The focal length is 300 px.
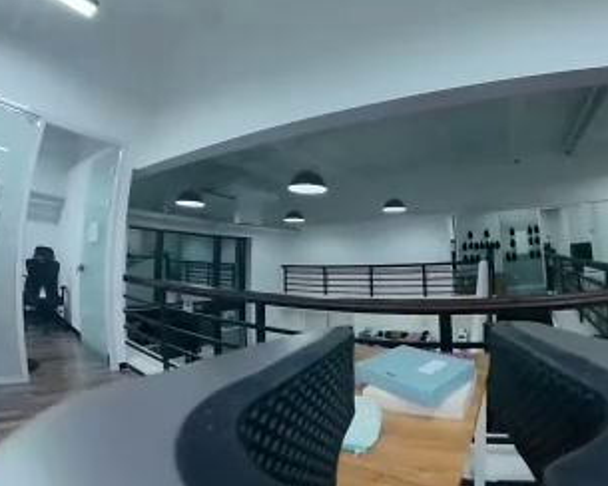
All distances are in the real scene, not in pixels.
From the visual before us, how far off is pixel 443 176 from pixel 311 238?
3.951m

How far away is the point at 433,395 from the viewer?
759 mm

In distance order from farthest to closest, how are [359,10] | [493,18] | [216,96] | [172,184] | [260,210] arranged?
[260,210] → [172,184] → [216,96] → [359,10] → [493,18]

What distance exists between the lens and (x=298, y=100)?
199.1 centimetres

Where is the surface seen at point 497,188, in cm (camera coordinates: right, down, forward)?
(418.8, -111.8, 562.5)

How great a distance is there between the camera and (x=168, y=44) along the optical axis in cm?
324.0

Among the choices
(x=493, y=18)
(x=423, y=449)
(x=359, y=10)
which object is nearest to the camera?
(x=423, y=449)

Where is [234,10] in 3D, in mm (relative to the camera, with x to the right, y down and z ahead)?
(-871, -2225, 2615)

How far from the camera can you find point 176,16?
282.2 cm

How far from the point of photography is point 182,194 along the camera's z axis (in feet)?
18.358

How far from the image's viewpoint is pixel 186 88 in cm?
296.8

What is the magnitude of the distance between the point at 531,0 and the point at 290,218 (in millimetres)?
7050

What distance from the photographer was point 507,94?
1270 millimetres

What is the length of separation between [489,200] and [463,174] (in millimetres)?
856

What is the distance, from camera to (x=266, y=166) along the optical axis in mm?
6923

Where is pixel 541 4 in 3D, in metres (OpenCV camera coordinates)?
(1.220, -1.327, 0.975)

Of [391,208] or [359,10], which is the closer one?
[359,10]

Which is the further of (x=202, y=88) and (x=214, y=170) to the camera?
(x=214, y=170)

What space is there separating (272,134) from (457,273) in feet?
19.380

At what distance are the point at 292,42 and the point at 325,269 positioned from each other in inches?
263.35

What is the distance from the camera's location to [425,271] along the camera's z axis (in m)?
6.853

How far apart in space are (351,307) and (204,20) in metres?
3.267

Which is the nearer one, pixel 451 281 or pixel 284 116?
pixel 284 116
